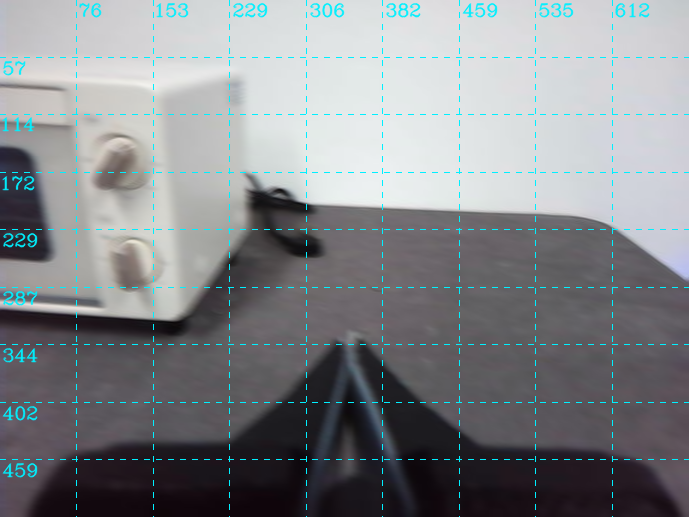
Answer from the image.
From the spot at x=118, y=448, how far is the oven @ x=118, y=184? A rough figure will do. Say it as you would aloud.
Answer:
three hundred twenty millimetres
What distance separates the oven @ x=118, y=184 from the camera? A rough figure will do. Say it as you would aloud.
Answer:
three hundred thirty-eight millimetres
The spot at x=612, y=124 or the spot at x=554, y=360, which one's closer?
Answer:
the spot at x=554, y=360
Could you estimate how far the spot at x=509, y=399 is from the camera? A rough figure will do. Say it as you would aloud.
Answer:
three hundred sixty-four millimetres
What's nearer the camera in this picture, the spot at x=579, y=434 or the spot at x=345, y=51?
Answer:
the spot at x=579, y=434
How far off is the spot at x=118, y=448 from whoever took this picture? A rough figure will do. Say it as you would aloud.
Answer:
fifty-seven millimetres
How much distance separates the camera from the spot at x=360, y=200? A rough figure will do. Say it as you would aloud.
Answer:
seven hundred seventy-two millimetres
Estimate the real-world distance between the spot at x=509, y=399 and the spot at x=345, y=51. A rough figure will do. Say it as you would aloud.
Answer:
five hundred twenty-three millimetres
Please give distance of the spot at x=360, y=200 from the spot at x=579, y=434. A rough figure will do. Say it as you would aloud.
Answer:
five hundred seven millimetres
